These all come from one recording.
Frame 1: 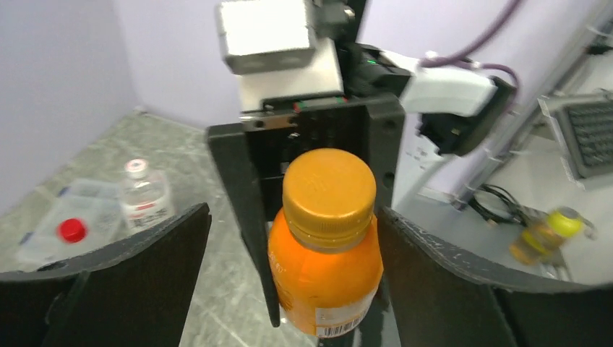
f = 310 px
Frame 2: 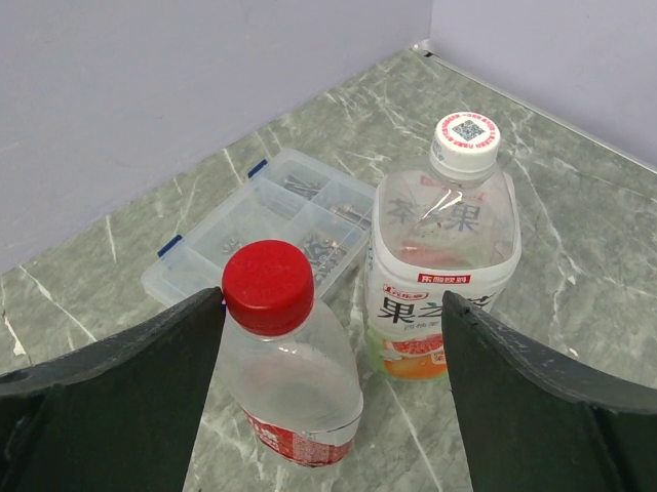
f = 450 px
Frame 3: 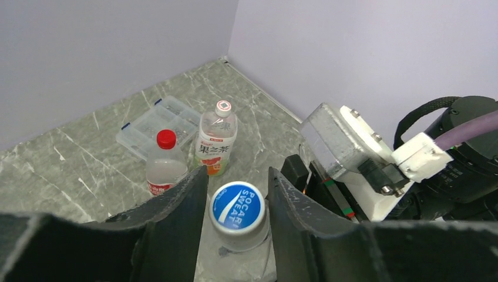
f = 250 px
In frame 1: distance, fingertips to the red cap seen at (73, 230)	0.412 m
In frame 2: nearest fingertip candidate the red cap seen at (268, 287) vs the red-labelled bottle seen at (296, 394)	the red cap
